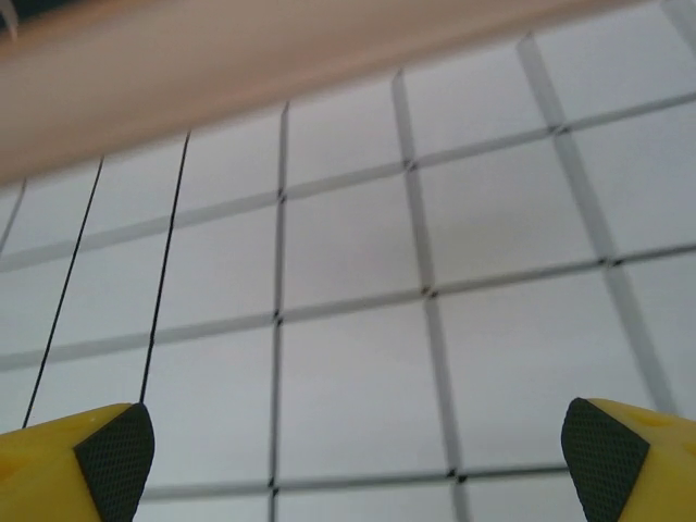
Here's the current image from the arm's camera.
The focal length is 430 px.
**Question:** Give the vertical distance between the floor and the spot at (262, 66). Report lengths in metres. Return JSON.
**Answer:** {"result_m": 0.020}

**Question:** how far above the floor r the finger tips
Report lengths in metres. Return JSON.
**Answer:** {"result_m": 0.148}

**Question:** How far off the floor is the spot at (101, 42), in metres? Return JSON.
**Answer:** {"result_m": 0.084}

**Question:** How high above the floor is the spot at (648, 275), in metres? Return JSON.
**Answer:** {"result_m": 0.000}

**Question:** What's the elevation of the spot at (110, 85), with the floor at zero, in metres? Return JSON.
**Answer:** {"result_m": 0.048}

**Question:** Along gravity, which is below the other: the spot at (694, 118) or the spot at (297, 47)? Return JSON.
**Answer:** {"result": "spot at (694, 118)"}

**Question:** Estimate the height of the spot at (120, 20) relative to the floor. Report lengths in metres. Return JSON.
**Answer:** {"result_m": 0.094}

